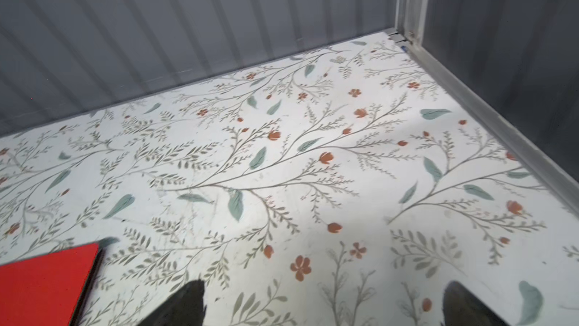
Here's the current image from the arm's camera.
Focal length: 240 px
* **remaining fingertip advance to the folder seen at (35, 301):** 6.8 centimetres.
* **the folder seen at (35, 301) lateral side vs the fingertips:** Left.
